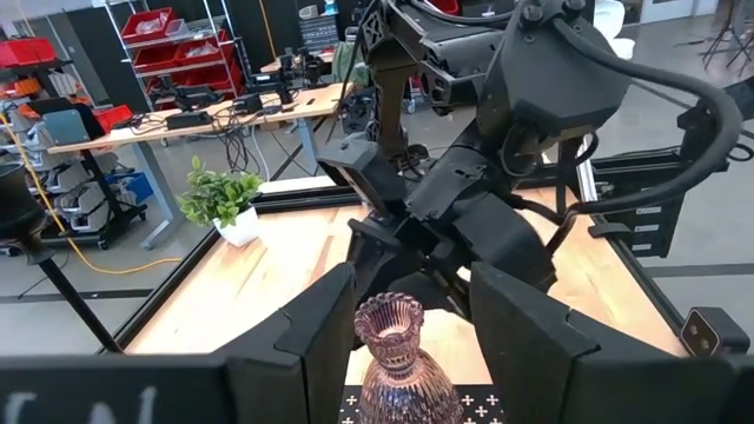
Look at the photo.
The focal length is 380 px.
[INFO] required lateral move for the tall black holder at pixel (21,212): left
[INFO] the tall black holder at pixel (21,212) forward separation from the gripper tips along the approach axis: 0.064 meters
